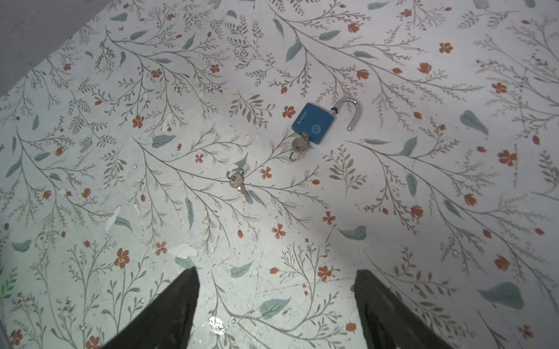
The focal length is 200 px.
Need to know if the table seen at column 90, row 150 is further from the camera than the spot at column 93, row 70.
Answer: No.
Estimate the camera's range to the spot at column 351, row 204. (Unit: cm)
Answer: 20.8 cm.
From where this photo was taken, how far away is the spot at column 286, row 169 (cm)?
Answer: 22.6 cm.
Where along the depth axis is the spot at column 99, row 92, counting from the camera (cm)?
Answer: 29.2 cm.
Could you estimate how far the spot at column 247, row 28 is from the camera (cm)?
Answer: 29.5 cm.
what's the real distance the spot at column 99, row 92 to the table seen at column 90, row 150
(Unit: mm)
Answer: 90 mm.
